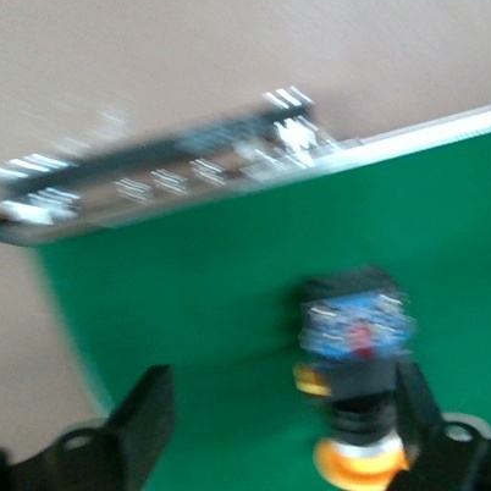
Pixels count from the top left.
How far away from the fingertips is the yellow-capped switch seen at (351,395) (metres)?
I'd put it at 0.034 m.

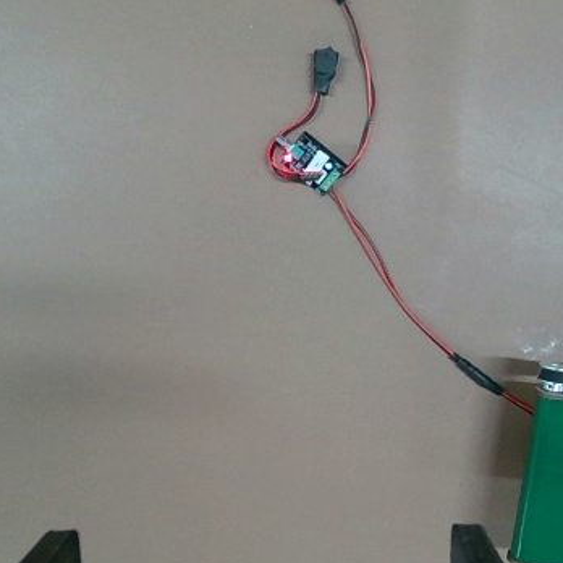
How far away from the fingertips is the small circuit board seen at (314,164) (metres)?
I'd put it at 0.428 m.

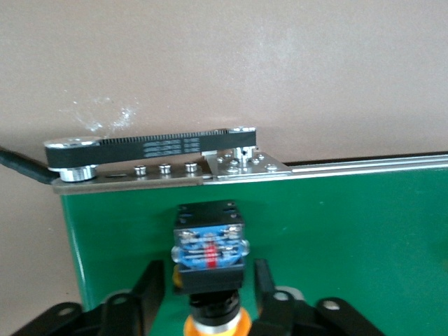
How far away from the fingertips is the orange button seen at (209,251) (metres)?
I'd put it at 0.041 m.

